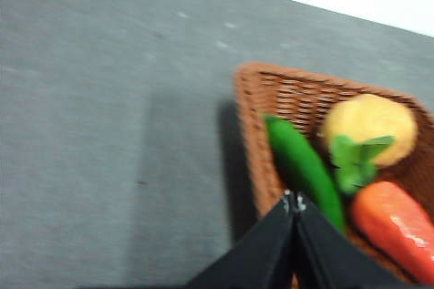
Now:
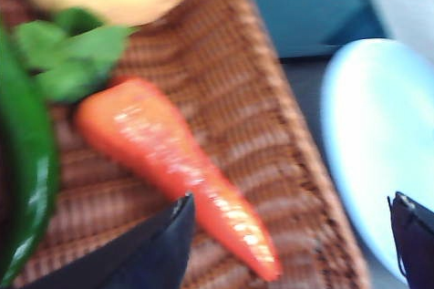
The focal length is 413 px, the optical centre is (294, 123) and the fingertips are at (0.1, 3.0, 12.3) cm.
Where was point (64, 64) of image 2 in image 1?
[349, 166]
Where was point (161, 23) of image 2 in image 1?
[393, 173]
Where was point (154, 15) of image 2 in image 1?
[393, 159]
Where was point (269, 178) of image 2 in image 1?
out of view
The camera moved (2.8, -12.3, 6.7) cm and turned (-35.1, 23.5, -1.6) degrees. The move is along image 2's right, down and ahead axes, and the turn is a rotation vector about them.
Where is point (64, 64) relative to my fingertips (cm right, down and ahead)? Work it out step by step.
Match in image 1: (349, 166)
Lens distortion: small
Without the rotation = (349, 166) rotated by (35.1, -23.5, 1.6) degrees = (168, -116)
Shift in y = -116 − 64 = -180 px
Pixels from centre = -116 − 123 = -239 px
Depth = (focal length × move down − pixels from centre × move ahead) ÷ shift = (413 × (-12.3) − (-239) × 6.7) ÷ (-180) = (-5079.9 − (-1601.3)) ÷ (-180) = -3478.6 ÷ (-180) = 19.3 cm
Right of the camera ≈ -10.6 cm
Down from the camera ≈ -2.8 cm
From the fingertips = (right, down, depth) − fingertips = (-10.6, -2.8, 19.3) − (0.1, 3.0, 12.3) = (-10.7, -5.8, 7.0) cm
Would the fingertips close on that exact spot? no
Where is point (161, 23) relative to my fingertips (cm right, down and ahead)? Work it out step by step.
Match in image 1: (393, 173)
Lens distortion: small
Without the rotation = (393, 173) rotated by (35.1, -23.5, 1.6) degrees = (219, -101)
Shift in y = -101 − 23 = -124 px
Pixels from centre = -101 − 123 = -224 px
Depth = (focal length × move down − pixels from centre × move ahead) ÷ shift = (413 × (-12.3) − (-224) × 6.7) ÷ (-124) = (-5079.9 − (-1500.8)) ÷ (-124) = -3579.1 ÷ (-124) = 28.9 cm
Right of the camera = (x − centre x) × depth ÷ focal length = (161 − 294) × 28.9 ÷ 413 = -9.3 cm
Down from the camera = (y − centre y) × depth ÷ focal length = (23 − 123) × 28.9 ÷ 413 = -7.0 cm
From the fingertips = (right, down, depth) − fingertips = (-9.3, -7.0, 28.9) − (0.1, 3.0, 12.3) = (-9.4, -10.0, 16.6) cm
Would the fingertips close on that exact spot? no
